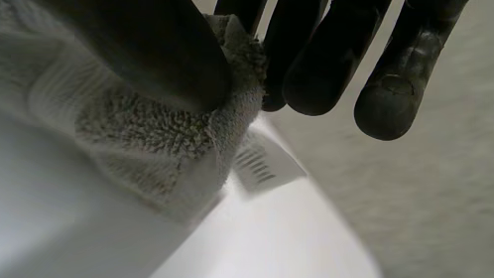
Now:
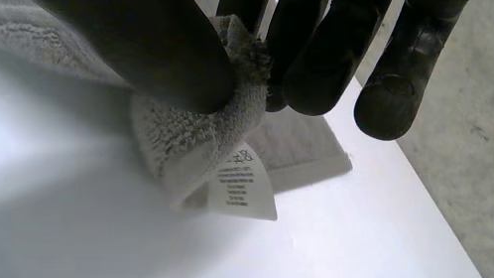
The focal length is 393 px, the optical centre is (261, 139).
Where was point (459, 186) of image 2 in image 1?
[343, 184]
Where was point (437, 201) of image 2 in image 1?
[328, 199]
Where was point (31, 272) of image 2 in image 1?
out of view
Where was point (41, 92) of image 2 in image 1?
out of view
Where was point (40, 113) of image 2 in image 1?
out of view
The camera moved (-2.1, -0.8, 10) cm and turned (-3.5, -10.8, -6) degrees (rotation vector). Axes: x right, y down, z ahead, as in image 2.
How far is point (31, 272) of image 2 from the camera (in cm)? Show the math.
Match in image 1: out of view, so can't triangulate
Depth by eye ≈ 16.9 cm
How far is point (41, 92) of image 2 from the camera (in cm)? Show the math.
Match in image 1: out of view, so can't triangulate
Depth by eye ≈ 21.3 cm
